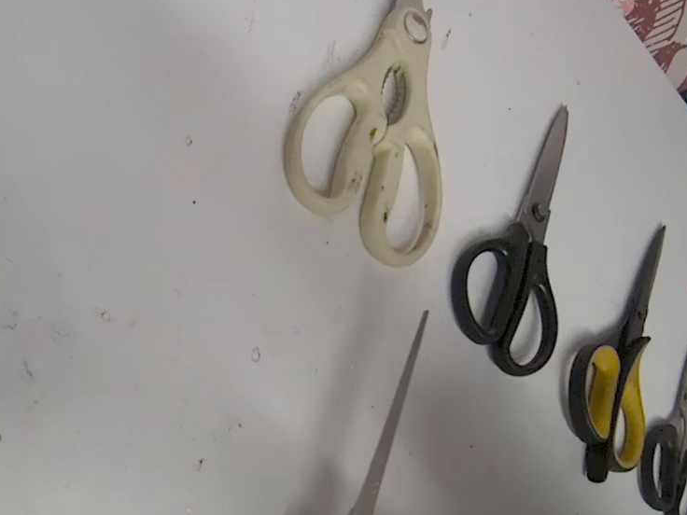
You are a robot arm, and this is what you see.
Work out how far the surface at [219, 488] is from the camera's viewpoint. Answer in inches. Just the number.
8.8
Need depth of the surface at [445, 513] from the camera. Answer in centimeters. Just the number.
29.5
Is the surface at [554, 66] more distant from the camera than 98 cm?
No
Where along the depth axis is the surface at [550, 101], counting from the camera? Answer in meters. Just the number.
0.430
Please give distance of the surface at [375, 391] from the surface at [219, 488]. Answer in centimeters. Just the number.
8.9
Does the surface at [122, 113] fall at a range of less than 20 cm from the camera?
No
